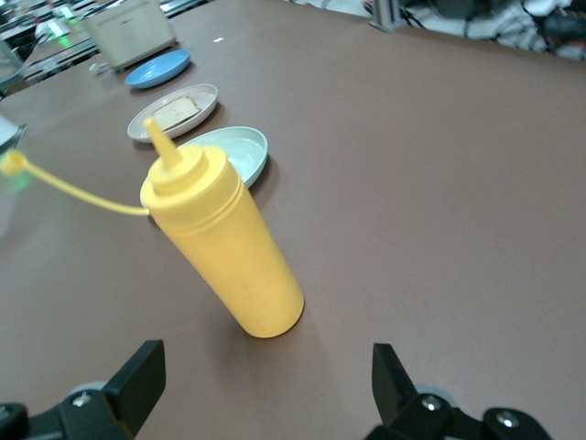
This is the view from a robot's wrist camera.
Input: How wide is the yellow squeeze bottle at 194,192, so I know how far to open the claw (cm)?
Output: Something like 5.8 cm.
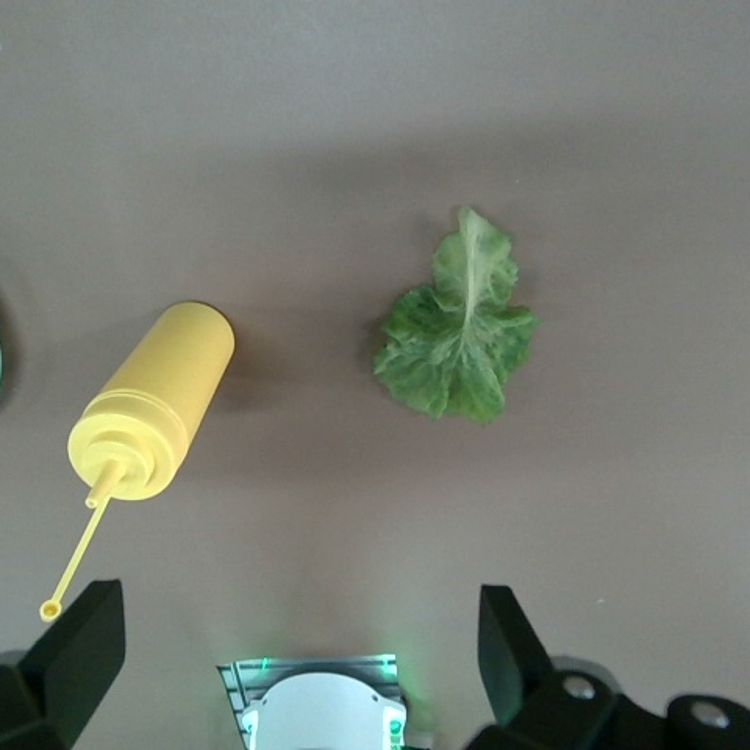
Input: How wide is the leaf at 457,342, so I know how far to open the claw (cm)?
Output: Something like 10.5 cm.
